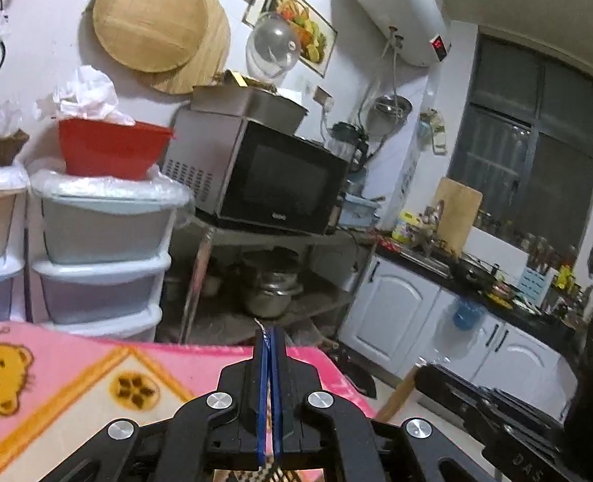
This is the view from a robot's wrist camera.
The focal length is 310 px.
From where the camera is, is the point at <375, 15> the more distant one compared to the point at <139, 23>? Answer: Yep
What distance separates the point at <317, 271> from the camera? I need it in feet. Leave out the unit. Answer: 6.3
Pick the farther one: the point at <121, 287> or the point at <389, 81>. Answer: point at <389, 81>
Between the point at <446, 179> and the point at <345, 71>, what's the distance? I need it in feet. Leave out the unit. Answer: 3.3
